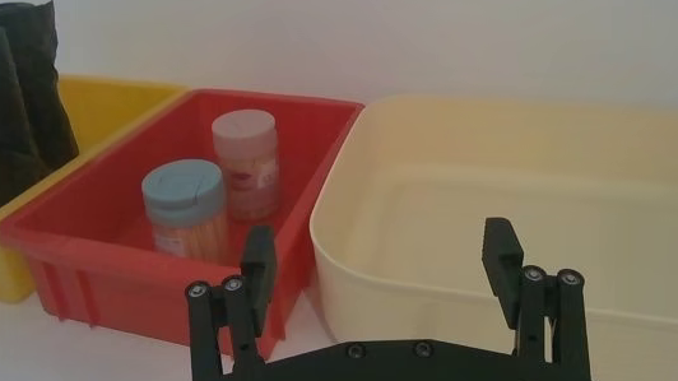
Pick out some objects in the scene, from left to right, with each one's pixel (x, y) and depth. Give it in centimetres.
1. jar with blue lid: [184, 200], 30.3 cm
2. jar with pink lid: [245, 140], 38.2 cm

